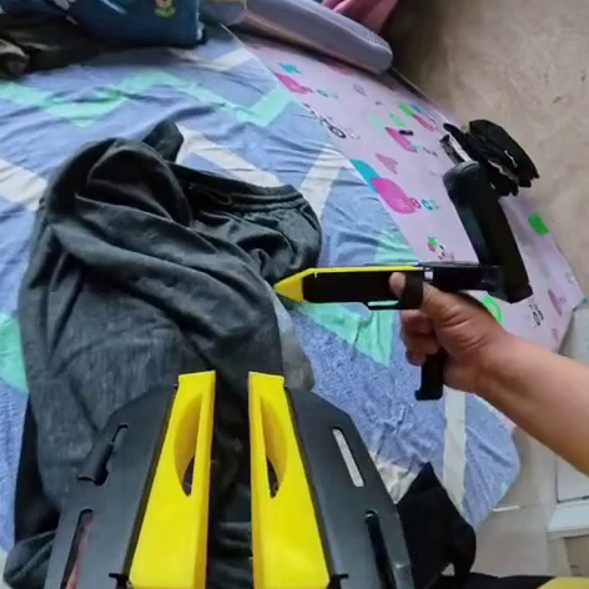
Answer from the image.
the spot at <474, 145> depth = 1191 millimeters
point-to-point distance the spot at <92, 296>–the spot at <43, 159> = 251 millimeters
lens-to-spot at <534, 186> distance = 1432 millimeters
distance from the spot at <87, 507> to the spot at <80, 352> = 186 millimeters
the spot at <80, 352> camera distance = 213 millimeters
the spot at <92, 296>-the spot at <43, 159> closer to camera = the spot at <92, 296>
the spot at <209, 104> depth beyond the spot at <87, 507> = 516 millimeters
